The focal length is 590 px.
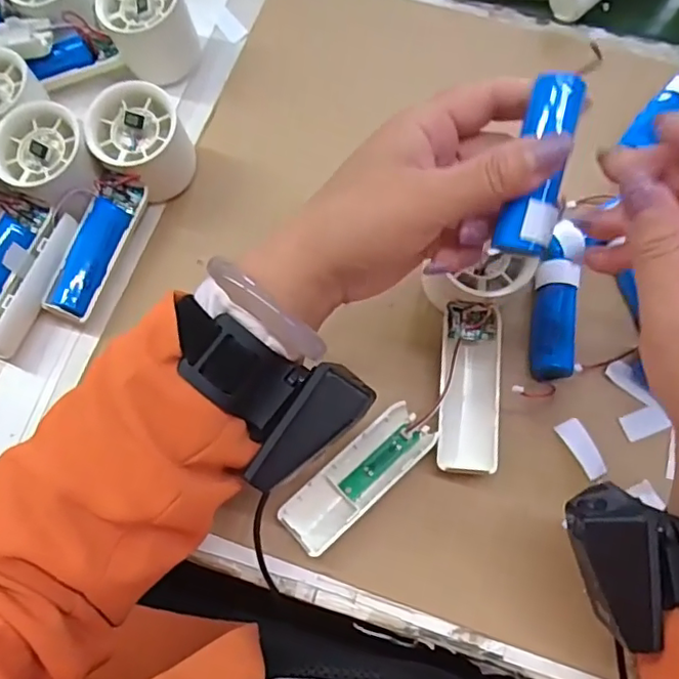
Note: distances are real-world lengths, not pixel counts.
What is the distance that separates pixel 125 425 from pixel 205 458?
40 millimetres

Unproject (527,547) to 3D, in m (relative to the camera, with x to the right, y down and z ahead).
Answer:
(0.106, 0.118, 0.332)

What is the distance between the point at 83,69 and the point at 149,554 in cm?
33.7

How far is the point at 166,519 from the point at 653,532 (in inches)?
8.26

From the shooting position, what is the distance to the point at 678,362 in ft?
0.738

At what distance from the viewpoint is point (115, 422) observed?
9.96 inches

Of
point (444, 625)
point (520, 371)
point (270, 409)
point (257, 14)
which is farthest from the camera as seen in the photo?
point (257, 14)

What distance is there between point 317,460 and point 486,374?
0.110 m

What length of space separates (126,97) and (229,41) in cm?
12.3

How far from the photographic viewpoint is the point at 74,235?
1.216ft

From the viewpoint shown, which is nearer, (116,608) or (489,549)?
(116,608)

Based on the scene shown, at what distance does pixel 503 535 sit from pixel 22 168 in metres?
0.364

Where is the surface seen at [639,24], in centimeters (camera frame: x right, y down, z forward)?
(24.9, -26.1, 51.4)

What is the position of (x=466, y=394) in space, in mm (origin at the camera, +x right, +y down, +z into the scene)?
(74, 33, 346)

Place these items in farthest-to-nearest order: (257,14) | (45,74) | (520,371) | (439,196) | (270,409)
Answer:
1. (257,14)
2. (45,74)
3. (520,371)
4. (270,409)
5. (439,196)

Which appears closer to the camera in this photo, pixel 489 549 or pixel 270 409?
pixel 270 409

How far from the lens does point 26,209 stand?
371 mm

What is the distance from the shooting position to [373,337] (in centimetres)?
37.2

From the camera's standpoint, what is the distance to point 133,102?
372 mm

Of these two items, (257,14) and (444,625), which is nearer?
(444,625)

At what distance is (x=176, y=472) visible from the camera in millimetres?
262

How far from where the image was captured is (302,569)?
0.319m

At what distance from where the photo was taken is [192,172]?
0.405 meters
